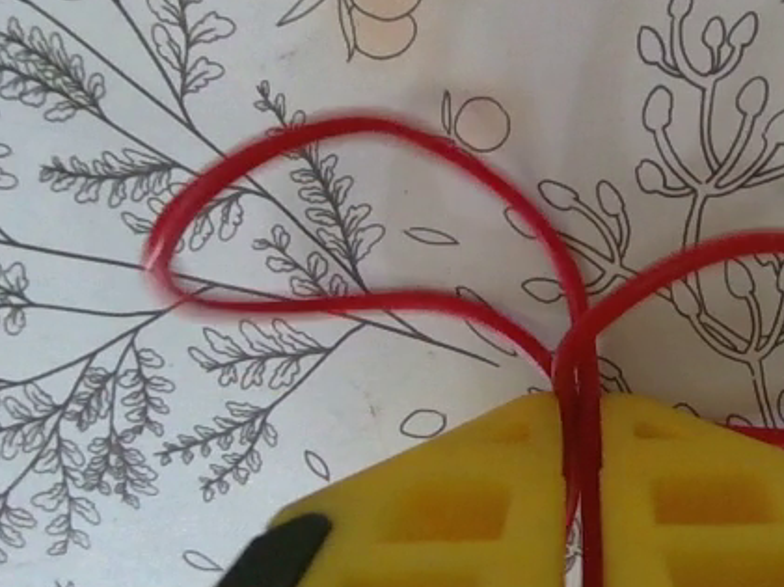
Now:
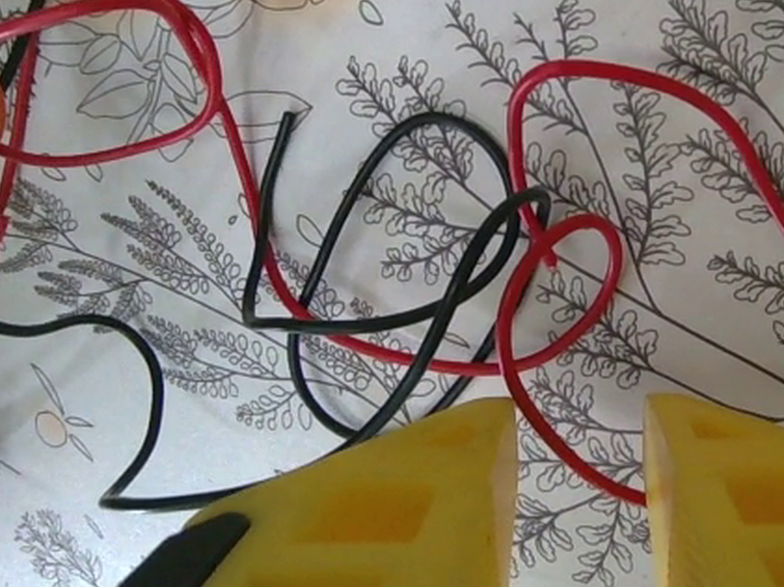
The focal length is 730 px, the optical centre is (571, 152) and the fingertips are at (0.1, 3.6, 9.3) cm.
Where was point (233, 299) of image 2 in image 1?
out of view
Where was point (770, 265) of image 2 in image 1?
[95, 159]
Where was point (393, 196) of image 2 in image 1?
out of view
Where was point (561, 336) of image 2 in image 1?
out of view
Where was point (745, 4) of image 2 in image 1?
out of view
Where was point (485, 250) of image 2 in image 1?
out of view
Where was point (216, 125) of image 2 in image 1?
out of view
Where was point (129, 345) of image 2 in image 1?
out of view
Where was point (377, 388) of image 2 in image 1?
out of view
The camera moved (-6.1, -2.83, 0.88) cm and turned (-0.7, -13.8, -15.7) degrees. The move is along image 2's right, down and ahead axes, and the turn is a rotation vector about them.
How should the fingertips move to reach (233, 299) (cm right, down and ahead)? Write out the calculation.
In image 1: out of view, so can't triangulate
Depth by eye ≈ 12.5 cm
Right of the camera = (x - centre x) · depth / focal length = (233 - 571) · 12.5 / 730 = -5.8 cm
Down from the camera = (y - centre y) · depth / focal length = (299 - 152) · 12.5 / 730 = 2.5 cm
From the fingertips = (right, down, depth) - fingertips = (-5.8, 2.5, 12.5) - (0.1, 3.6, 9.3) = (-5.9, -1.1, 3.2) cm
If I closed now, would that point be between the fingertips? no
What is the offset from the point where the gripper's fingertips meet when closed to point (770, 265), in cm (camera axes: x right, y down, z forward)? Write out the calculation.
In image 1: (95, 159)
Lens distortion: small
With the camera's turn undone = (95, 159) rotated by (0.7, 13.8, 15.7) degrees = (328, 57)
Shift in x = 328 - 770 = -442 px
Pixels from centre = 328 - 571 = -243 px
Depth = (focal length · move right - pixels from centre · move ahead) / shift = (730 · (-6.1) - (-243) · 0.88) / (-442) = (-4453 - (-213.84)) / (-442) = -4239.16 / (-442) = 9.6 cm
Right of the camera = (x - centre x) · depth / focal length = (770 - 571) · 9.6 / 730 = 2.6 cm
Down from the camera = (y - centre y) · depth / focal length = (265 - 152) · 9.6 / 730 = 1.5 cm
From the fingertips = (right, down, depth) - fingertips = (2.6, 1.5, 9.6) - (0.1, 3.6, 9.3) = (2.5, -2.1, 0.3) cm
If I closed now, would that point be between the fingertips? maybe
